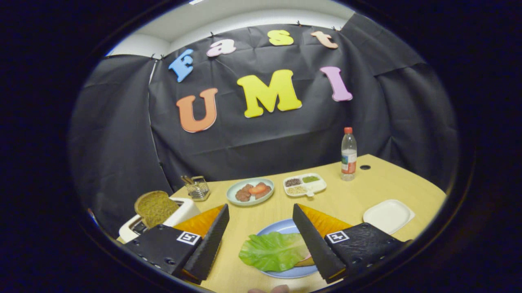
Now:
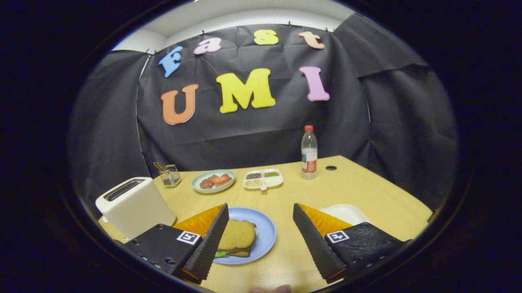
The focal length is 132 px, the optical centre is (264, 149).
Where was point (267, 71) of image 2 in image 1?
[289, 72]
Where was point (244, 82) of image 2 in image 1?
[267, 84]
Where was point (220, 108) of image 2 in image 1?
[245, 113]
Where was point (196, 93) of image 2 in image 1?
[216, 98]
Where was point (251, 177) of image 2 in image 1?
[291, 184]
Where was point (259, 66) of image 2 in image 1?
[280, 67]
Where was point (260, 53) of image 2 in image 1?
[278, 54]
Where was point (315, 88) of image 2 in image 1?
[338, 88]
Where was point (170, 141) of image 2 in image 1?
[191, 150]
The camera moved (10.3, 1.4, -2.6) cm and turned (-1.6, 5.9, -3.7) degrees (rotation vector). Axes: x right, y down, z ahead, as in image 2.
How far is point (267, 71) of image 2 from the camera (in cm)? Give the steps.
In image 1: (289, 72)
Lens distortion: too large to triangulate
Depth by eye ≈ 70.9 cm
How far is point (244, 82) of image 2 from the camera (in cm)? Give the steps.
In image 1: (267, 84)
Lens distortion: too large to triangulate
Depth by eye ≈ 73.2 cm
